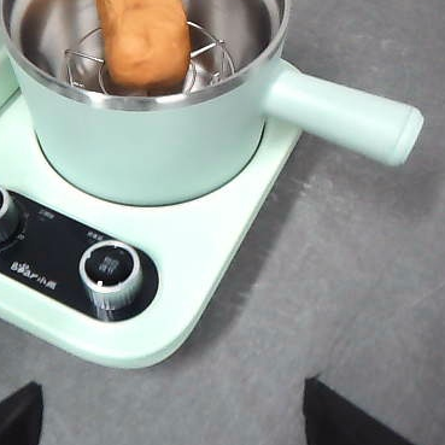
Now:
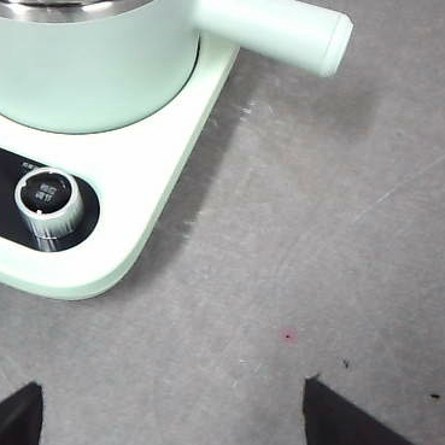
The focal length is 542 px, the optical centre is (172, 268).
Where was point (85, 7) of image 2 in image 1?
[160, 98]
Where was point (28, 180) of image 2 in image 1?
[93, 252]
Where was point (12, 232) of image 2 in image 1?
[73, 299]
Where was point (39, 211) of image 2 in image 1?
[100, 282]
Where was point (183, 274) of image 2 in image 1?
[236, 347]
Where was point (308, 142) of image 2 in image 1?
[368, 220]
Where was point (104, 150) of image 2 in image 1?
[166, 223]
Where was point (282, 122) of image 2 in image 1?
[342, 198]
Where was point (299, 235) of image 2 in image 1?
[356, 315]
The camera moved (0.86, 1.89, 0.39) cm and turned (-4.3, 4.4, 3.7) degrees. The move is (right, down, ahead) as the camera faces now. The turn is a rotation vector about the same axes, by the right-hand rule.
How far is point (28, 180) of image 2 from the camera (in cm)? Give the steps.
In image 1: (93, 252)
Lens distortion: small
Without the rotation = (93, 252) rotated by (4.3, -4.4, -3.7) degrees = (47, 217)
Disparity in y = 217 - 180 = 37 px
Pixels from centre = 217 - 268 = -51 px
Depth = (focal length * move down - pixels from centre * move ahead) / disparity = (542 * 1.89 - (-51) * 0.39) / 37 = (1024.38 - (-19.89)) / 37 = 1044.27 / 37 = 28.2 cm
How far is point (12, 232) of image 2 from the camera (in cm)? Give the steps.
In image 1: (73, 299)
Lens distortion: small
Without the rotation = (73, 299) rotated by (4.3, -4.4, -3.7) degrees = (30, 266)
Disparity in y = 266 - 232 = 34 px
Pixels from centre = 266 - 268 = -2 px
Depth = (focal length * move down - pixels from centre * move ahead) / disparity = (542 * 1.89 - (-2) * 0.39) / 34 = (1024.38 - (-0.78)) / 34 = 1025.16 / 34 = 30.2 cm
